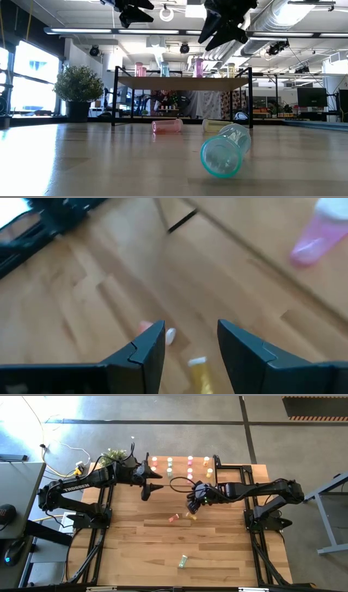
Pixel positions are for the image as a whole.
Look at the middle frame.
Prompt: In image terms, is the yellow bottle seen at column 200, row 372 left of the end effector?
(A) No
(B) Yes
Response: A

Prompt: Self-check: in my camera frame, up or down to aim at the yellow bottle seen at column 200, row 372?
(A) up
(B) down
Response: B

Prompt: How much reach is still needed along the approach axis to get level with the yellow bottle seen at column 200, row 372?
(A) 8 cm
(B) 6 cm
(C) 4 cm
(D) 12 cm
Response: D

